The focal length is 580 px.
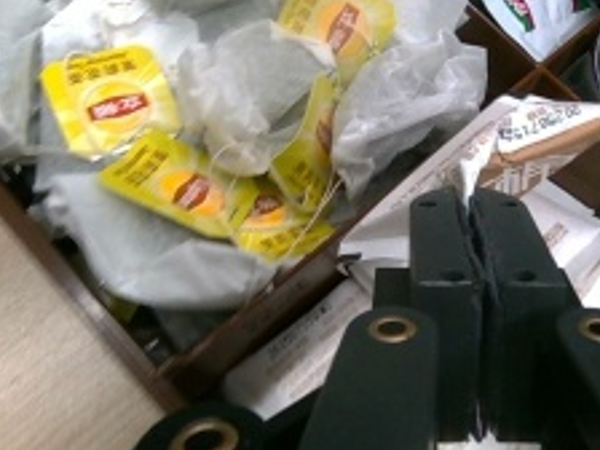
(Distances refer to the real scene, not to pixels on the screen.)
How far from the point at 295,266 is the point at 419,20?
82mm

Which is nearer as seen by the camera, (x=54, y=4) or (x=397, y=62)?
(x=397, y=62)

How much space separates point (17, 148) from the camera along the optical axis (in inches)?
5.88

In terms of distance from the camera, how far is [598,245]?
159 millimetres

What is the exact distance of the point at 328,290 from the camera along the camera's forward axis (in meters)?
0.163

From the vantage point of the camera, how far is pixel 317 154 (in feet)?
0.484

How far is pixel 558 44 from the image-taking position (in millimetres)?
172

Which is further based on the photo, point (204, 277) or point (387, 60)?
point (387, 60)

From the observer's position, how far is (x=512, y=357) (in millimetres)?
75

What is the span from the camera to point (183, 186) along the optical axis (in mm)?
148

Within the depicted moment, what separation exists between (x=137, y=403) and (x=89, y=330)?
0.079ft

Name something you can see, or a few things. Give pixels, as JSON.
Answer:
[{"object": "white sachet", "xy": [515, 135]}]

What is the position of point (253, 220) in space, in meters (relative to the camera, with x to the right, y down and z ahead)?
(-0.011, -0.001, 0.149)

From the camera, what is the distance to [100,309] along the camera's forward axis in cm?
11.2

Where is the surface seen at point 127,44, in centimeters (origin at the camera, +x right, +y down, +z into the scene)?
(-4.7, -5.0, 16.9)

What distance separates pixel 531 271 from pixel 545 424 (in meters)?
0.020

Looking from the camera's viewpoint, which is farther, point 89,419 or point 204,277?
point 89,419

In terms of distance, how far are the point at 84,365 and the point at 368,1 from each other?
125mm
